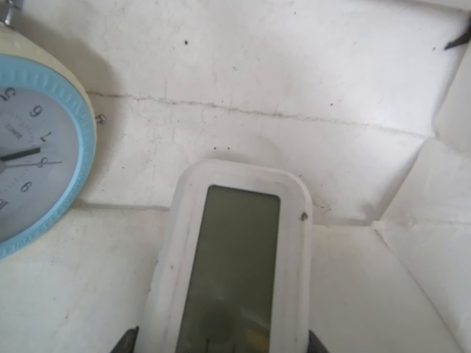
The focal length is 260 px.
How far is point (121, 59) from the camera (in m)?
0.12
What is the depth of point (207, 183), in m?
0.10
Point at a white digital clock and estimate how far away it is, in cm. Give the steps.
Pixel: (235, 280)
Edges: (150, 290), (308, 293)
Apparent size = sqrt((308 - 150)^2 + (293 - 290)^2) = 158 px
Physical size ≈ 5.2 cm
Distance = focal length * physical size / apparent size = 260 * 5.2 / 158 = 8.6 cm
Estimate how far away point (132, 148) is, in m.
0.14
